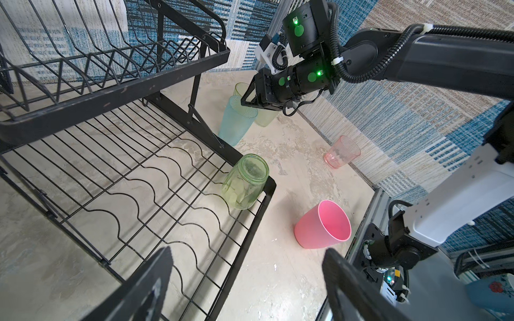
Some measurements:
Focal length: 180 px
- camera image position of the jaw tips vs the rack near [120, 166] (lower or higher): Lower
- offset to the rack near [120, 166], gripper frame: Left by 0.239 m / down by 0.086 m / forward by 0.242 m
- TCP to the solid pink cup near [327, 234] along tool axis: 0.179 m
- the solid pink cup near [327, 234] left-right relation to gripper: Right
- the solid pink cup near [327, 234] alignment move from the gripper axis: Right by 0.157 m / down by 0.193 m
